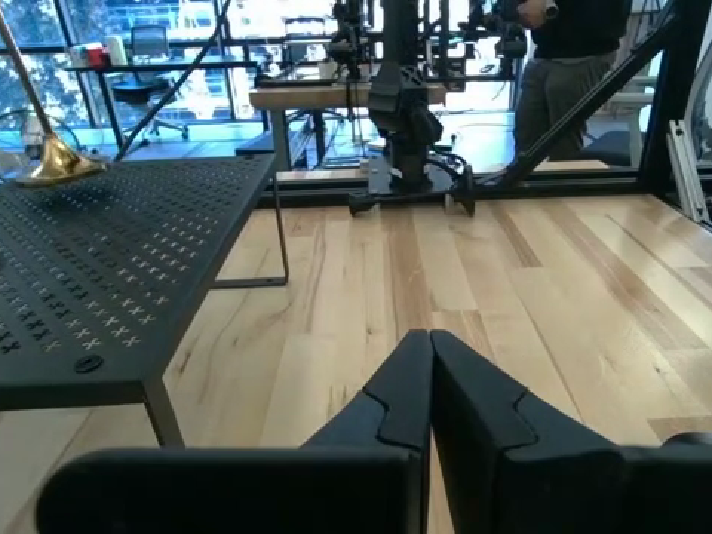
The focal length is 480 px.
Prompt: The spot at pixel [457, 362] and the spot at pixel [52, 174]: which one is nearer to the camera?
(A) the spot at pixel [457, 362]
(B) the spot at pixel [52, 174]
Response: A

Prompt: Quick one: depth of the spot at pixel [114, 381]?
(A) 111 mm
(B) 181 mm
Response: B

Prompt: Can you tell how far the spot at pixel [113, 107] is from the camera?
(A) 2094 mm
(B) 1104 mm
(C) 7530 mm
(D) 3971 mm
Response: D

Prompt: Is the spot at pixel [6, 156] or the spot at pixel [64, 381] the nearer one?
(A) the spot at pixel [64, 381]
(B) the spot at pixel [6, 156]
Response: A

Prompt: Depth reading at the spot at pixel [451, 178]?
(A) 2782 mm
(B) 697 mm
(C) 1393 mm
Response: B

Prompt: In three-dimensional space, how far apart are the spot at pixel [113, 107] and the spot at pixel [6, 156]?
(A) 858 mm
(B) 574 mm
Response: A

Prompt: Estimate the real-world distance between the spot at pixel [457, 362] and the spot at pixel [52, 174].
(A) 673 mm
(B) 409 mm
(C) 249 mm
(D) 1106 mm
Response: B

